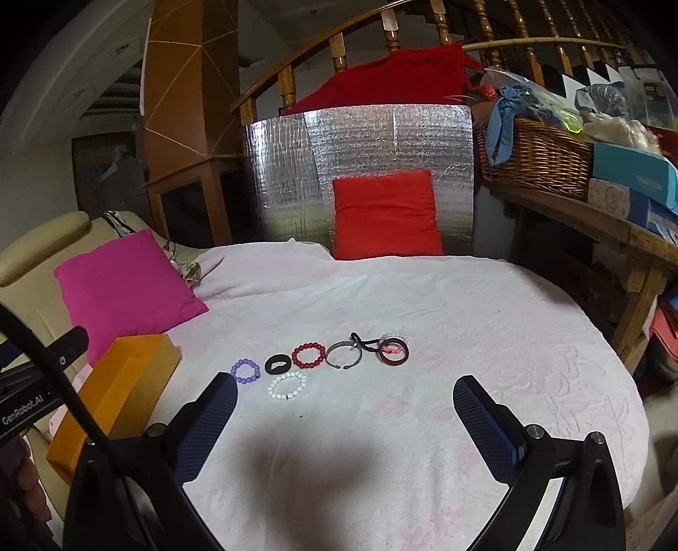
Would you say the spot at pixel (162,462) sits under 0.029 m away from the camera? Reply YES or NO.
NO
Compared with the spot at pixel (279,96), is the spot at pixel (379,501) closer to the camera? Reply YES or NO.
YES
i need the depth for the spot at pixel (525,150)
Looks like 0.527 m.
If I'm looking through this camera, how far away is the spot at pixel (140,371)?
It's roughly 0.427 m from the lens.
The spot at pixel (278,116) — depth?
Approximately 0.939 m.
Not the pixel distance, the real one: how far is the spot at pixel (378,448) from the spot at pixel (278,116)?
roughly 1.247 m
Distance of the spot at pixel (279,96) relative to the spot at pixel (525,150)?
Estimated: 1.102 m.
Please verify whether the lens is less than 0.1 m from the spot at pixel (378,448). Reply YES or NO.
NO
